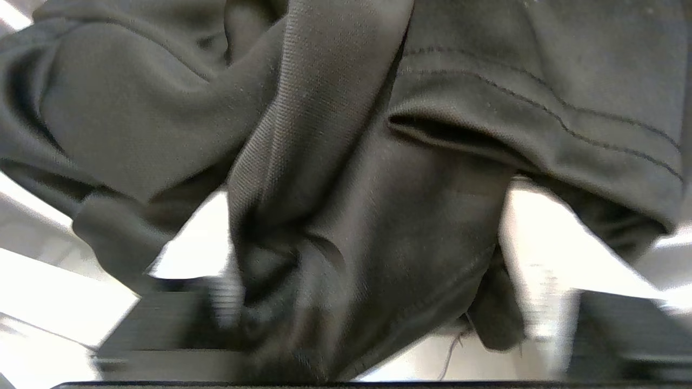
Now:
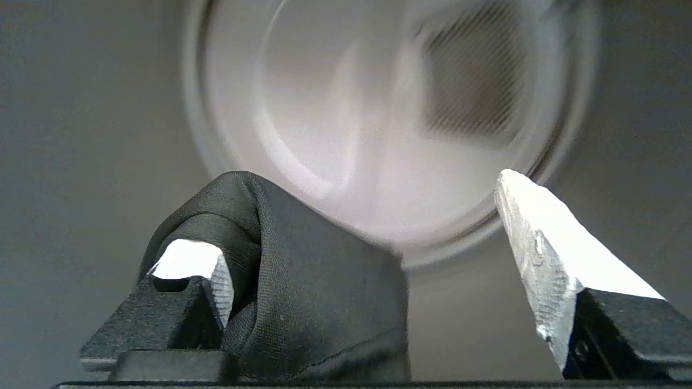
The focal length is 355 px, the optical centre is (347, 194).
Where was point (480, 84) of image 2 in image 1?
out of view
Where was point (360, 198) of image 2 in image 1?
out of view
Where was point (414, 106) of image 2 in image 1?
out of view
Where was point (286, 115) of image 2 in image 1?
out of view
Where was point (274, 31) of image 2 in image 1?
out of view
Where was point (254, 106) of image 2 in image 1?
out of view
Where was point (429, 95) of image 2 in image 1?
out of view
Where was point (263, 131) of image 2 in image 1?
out of view
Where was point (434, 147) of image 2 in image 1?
out of view
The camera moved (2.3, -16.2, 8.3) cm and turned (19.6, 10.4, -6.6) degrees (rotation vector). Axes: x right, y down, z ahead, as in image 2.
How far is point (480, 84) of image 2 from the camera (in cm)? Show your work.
In image 1: out of view, so can't triangulate
Depth by eye ≈ 56.9 cm
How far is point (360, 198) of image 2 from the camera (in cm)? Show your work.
In image 1: out of view, so can't triangulate
Depth by eye ≈ 65.9 cm
